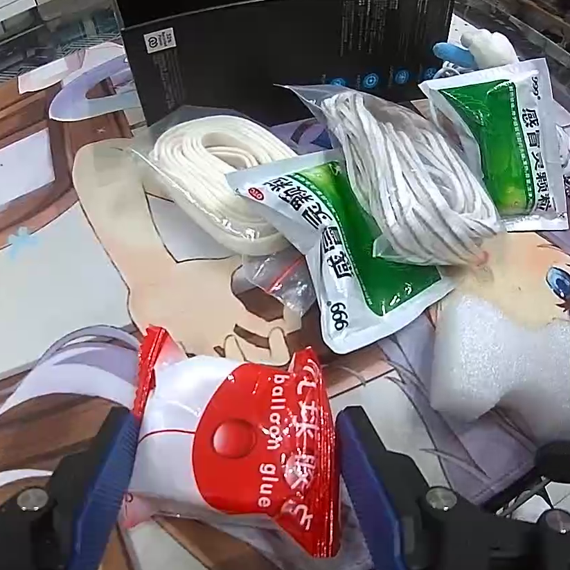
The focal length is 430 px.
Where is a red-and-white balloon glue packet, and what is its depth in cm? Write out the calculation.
Pixel: (237, 440)
Endpoints: (140, 428), (337, 456)
Apparent size = √((337 - 140)² + (456 - 428)²) = 199 px
Real size ≈ 5.5 cm
Distance from the camera = focal length · real size / apparent size = 430 · 5.5 / 199 = 11.9 cm
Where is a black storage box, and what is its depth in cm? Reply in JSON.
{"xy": [221, 30], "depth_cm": 16.0}
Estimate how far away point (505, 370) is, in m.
0.112
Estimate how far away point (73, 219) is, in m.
0.193
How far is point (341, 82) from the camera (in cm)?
20.2
